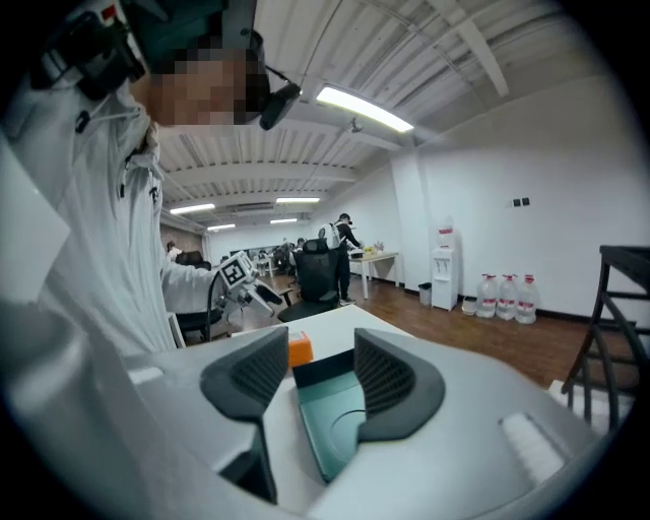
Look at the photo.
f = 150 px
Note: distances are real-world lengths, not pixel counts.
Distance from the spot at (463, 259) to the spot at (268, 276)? Roughly 445 cm
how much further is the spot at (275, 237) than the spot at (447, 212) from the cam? Roughly 301 cm
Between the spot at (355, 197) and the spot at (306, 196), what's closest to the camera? The spot at (355, 197)
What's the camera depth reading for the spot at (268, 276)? Roughly 432 cm
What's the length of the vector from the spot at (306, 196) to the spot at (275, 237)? Roughly 165 cm
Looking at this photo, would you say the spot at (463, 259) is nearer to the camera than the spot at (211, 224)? Yes
